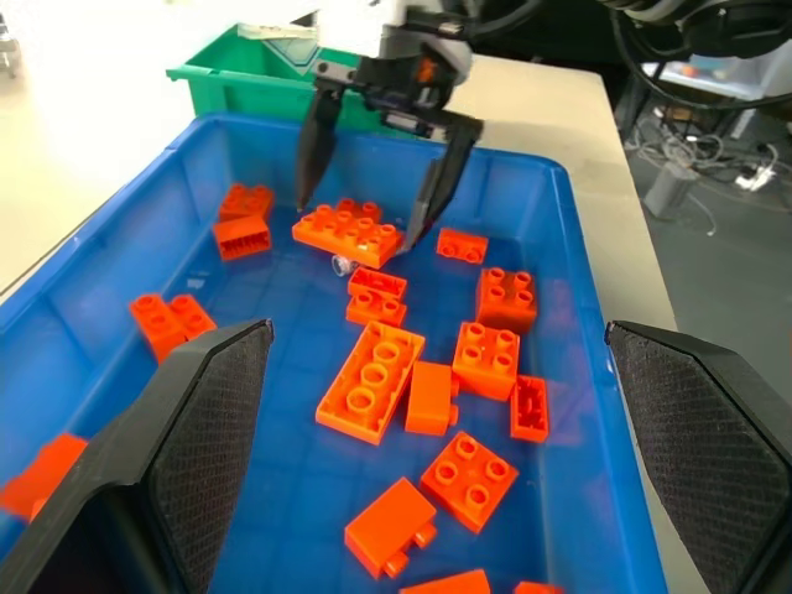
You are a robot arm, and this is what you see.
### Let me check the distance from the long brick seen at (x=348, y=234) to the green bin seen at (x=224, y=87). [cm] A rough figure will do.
~14 cm

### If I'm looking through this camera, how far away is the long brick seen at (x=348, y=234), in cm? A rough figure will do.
~28 cm

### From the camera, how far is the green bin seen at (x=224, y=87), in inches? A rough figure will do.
~13 in

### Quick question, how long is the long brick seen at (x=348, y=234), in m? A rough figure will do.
~0.06 m

